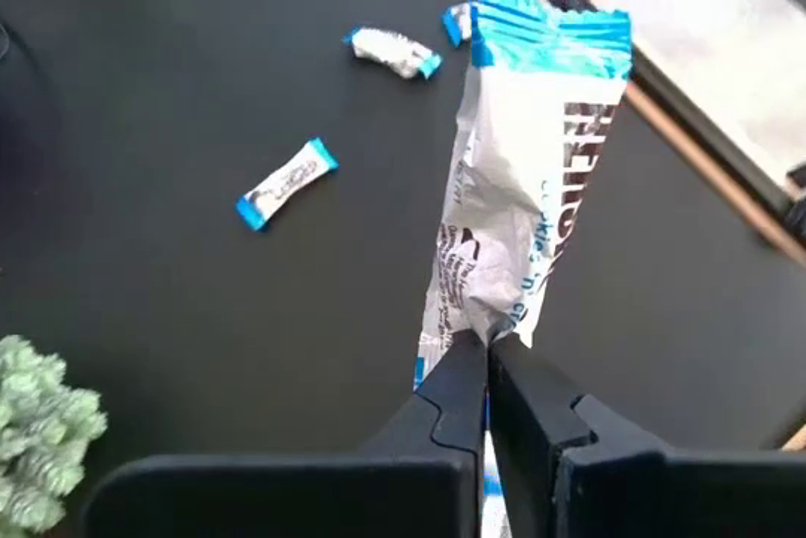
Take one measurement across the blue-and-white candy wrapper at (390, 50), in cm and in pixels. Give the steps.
Actual size ≈ 8.8 cm
Edge pixels: (351, 33), (434, 70)
Size in pixels = sqrt((434 - 351)^2 + (70 - 33)^2) = 91 px
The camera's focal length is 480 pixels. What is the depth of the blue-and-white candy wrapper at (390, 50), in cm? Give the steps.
Distance from the camera = focal length * actual size / size in pixels = 480 * 8.8 / 91 = 46.4 cm
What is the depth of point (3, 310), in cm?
40.3
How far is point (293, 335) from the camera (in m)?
0.408
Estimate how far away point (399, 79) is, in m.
0.465
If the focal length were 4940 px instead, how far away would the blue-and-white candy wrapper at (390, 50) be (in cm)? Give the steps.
Distance from the camera = focal length * actual size / size in pixels = 4940 * 8.8 / 91 = 477.7 cm
